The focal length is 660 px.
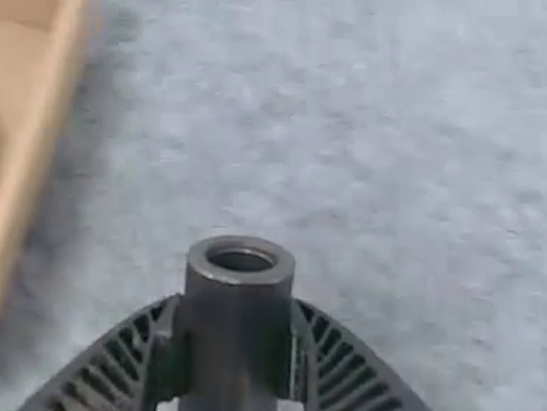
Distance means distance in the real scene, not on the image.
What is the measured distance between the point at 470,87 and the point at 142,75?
0.525 feet

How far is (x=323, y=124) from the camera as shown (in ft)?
0.929

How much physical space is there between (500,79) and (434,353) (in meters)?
0.162

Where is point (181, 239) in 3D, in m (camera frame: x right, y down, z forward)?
(-0.033, 0.012, 0.233)

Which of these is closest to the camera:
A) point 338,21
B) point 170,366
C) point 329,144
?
point 170,366

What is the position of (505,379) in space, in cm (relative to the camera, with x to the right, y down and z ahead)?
(8.4, 6.3, 23.9)

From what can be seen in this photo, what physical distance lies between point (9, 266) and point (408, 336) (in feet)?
0.450

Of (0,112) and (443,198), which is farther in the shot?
(443,198)

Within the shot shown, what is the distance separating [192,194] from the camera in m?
0.245

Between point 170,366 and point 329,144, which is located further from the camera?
point 329,144

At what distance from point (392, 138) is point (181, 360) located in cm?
19.5

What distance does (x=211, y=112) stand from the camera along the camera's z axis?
26.9cm

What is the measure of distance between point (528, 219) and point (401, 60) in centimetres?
9.7

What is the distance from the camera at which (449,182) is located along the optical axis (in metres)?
0.286

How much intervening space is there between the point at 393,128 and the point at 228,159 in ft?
0.269

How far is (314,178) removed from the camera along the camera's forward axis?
26.6cm

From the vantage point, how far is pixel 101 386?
10.0 cm

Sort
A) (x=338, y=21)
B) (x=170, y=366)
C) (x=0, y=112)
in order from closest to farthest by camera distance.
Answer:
(x=170, y=366) → (x=0, y=112) → (x=338, y=21)

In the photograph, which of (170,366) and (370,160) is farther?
(370,160)

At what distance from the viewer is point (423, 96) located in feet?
1.023

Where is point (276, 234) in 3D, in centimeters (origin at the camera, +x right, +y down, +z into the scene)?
(0.1, 1.1, 24.6)

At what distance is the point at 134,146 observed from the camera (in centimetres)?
25.0

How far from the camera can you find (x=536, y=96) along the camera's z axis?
1.103 ft
